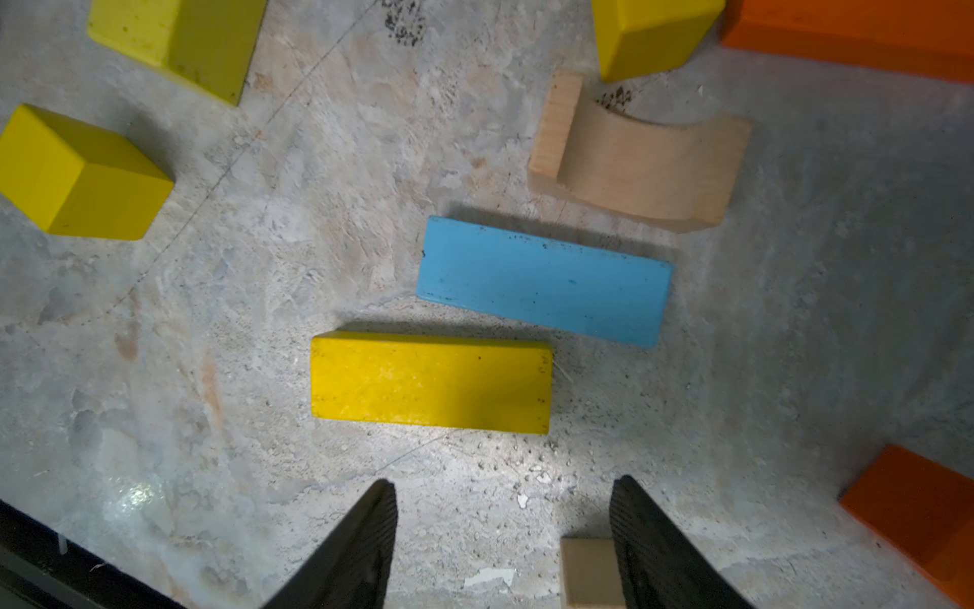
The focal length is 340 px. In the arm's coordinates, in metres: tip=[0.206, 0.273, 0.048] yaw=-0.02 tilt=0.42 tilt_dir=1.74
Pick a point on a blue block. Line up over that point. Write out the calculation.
Blue block: pixel (542, 282)
Where the gripper would land: (503, 427)
Offset right in the image ≈ 0.014 m
Offset up in the image ≈ 0.056 m
Image right, in the arm's axes = (cos(yaw), sin(yaw)) = (cos(-0.02), sin(-0.02)) = (1.000, -0.020)
Image up, in the arm's axes = (-sin(yaw), cos(yaw)) = (0.020, 1.000)
Move = offset right × image right + offset up × image up = 0.014 × (1.000, -0.020) + 0.056 × (0.020, 1.000) = (0.015, 0.056) m
Target = tip + move = (0.206, 0.273) + (0.015, 0.056) = (0.221, 0.329) m
Distance to move = √(0.015² + 0.056²) = 0.058 m
Lined up to begin with (within 0.02 m)? 0.058 ≥ 0.02, so no
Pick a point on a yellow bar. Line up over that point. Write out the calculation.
Yellow bar: pixel (431, 383)
Where the gripper would land: (503, 427)
Offset right in the image ≈ -0.026 m
Offset up in the image ≈ 0.020 m
Image right, in the arm's axes = (cos(yaw), sin(yaw)) = (cos(-0.02), sin(-0.02)) = (1.000, -0.020)
Image up, in the arm's axes = (-sin(yaw), cos(yaw)) = (0.020, 1.000)
Move = offset right × image right + offset up × image up = -0.026 × (1.000, -0.020) + 0.020 × (0.020, 1.000) = (-0.026, 0.021) m
Target = tip + move = (0.206, 0.273) + (-0.026, 0.021) = (0.180, 0.294) m
Distance to move = √((-0.026)² + 0.021²) = 0.033 m
Lined up to begin with (within 0.02 m)? 0.033 ≥ 0.02, so no
